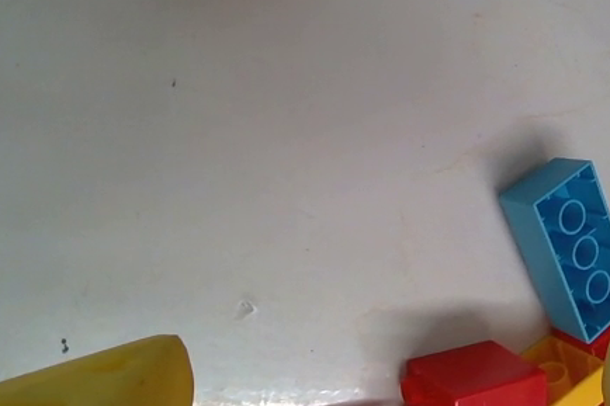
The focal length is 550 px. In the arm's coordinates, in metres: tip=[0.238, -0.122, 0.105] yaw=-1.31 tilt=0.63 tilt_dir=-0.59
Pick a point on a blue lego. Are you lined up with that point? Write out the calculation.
Blue lego: at (557, 211)
Going straight down, the gripper lands at: (256, 259)
Error right in the image ≈ 0.104 m
Error up in the image ≈ 0.010 m
Image right, in the arm's axes = (cos(yaw), sin(yaw)) = (cos(-1.31), sin(-1.31)) = (0.258, -0.966)
Image up, in the arm's axes = (-sin(yaw), cos(yaw)) = (0.966, 0.258)
Move = error right · image right + error up · image up = 0.104 · (0.258, -0.966) + 0.010 · (0.966, 0.258) = (0.036, -0.098) m
New position = tip + move = (0.238, -0.122) + (0.036, -0.098) = (0.274, -0.220) m
Distance to move = √(0.036² + (-0.098)²) = 0.104 m
Lined up (within 0.02 m)? 0.104 ≥ 0.02, so no
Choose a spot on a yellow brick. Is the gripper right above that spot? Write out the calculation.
Yellow brick: at (572, 370)
Going straight down, the gripper lands at: (256, 259)
Error right in the image ≈ 0.117 m
Error up in the image ≈ -0.055 m
Image right, in the arm's axes = (cos(yaw), sin(yaw)) = (cos(-1.31), sin(-1.31)) = (0.258, -0.966)
Image up, in the arm's axes = (-sin(yaw), cos(yaw)) = (0.966, 0.258)
Move = error right · image right + error up · image up = 0.117 · (0.258, -0.966) + (-0.055) · (0.966, 0.258) = (-0.023, -0.127) m
New position = tip + move = (0.238, -0.122) + (-0.023, -0.127) = (0.215, -0.249) m
Distance to move = √((-0.023)² + (-0.127)²) = 0.129 m
Lined up (within 0.02 m)? 0.129 ≥ 0.02, so no
